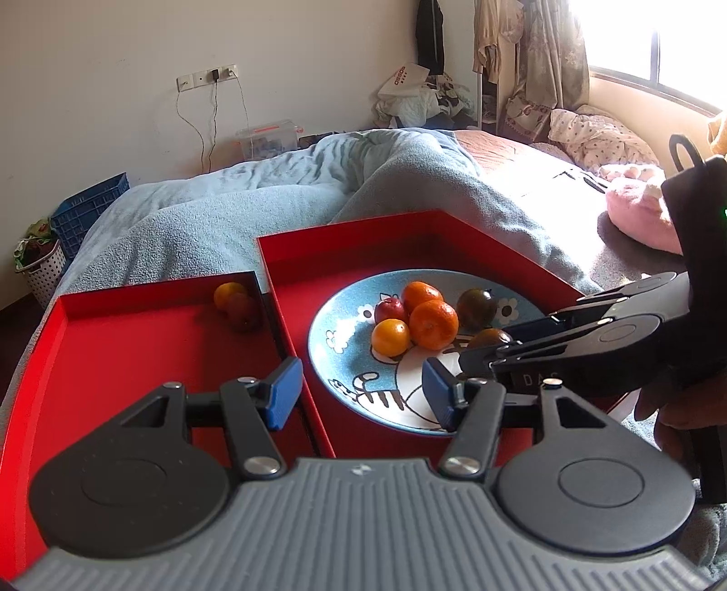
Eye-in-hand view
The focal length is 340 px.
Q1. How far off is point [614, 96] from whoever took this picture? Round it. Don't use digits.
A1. Fifty-three inches

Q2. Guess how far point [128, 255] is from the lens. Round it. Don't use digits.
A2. Thirteen inches

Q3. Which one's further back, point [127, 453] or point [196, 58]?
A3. Point [196, 58]

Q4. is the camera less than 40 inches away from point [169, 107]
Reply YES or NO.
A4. NO

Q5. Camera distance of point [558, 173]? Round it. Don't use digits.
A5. Thirty-nine inches

